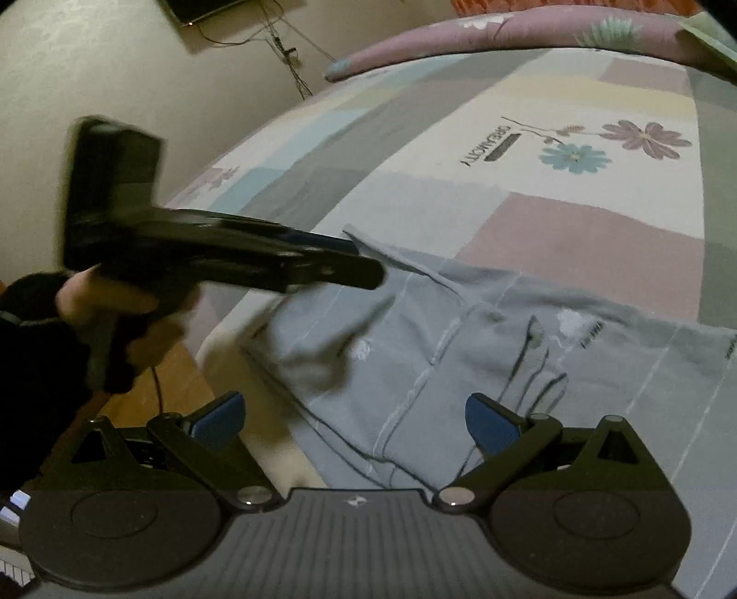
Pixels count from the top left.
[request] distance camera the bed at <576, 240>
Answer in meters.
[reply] approximately 0.197 m
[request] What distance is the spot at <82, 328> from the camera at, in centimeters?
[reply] approximately 17.1 cm
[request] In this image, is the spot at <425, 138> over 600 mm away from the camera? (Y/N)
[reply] N
